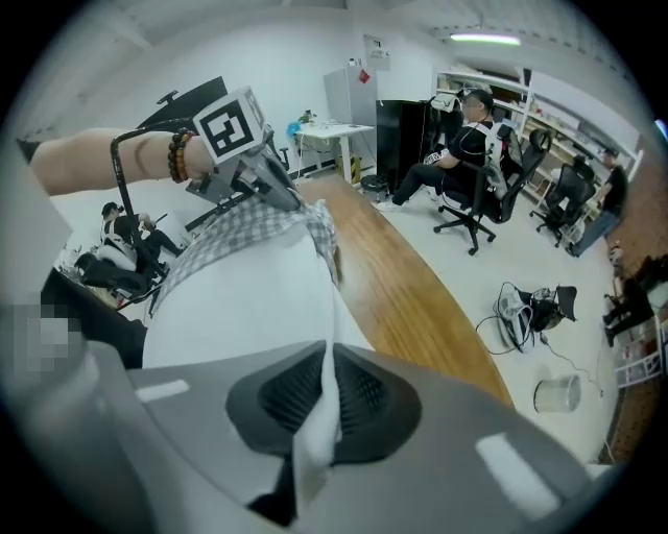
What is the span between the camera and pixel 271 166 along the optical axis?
232 millimetres

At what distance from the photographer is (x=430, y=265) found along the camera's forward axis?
1.112 metres

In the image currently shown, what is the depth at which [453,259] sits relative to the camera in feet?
3.640

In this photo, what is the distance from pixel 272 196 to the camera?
8.71 inches

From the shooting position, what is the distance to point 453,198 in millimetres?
1035

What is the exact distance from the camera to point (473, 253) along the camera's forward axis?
108.5 cm

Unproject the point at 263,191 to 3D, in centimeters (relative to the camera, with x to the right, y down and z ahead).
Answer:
(-10.5, -11.0, 21.2)

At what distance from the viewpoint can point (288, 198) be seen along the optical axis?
0.800 ft

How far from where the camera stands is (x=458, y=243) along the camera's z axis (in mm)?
1186

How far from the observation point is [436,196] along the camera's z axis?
61.53 inches
